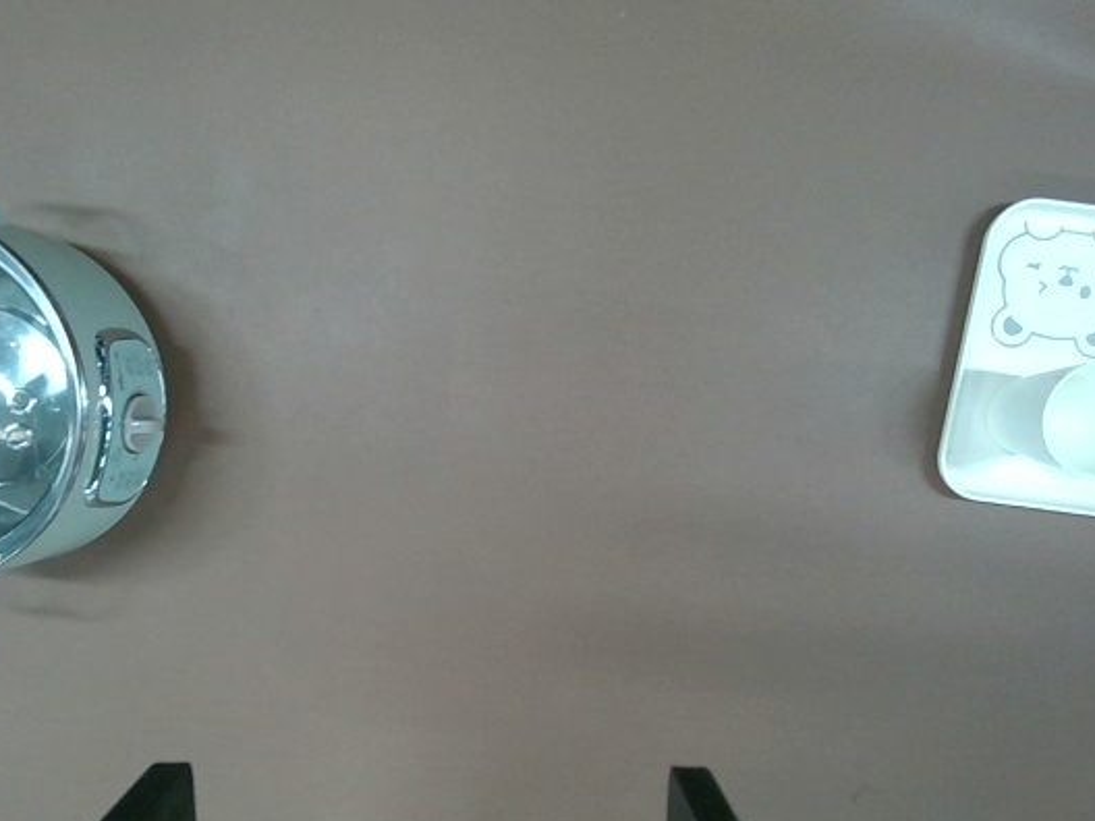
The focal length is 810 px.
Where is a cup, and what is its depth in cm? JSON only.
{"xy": [1071, 419], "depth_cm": 51.6}
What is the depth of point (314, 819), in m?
0.677
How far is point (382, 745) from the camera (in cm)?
66.6
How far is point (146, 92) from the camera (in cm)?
59.9
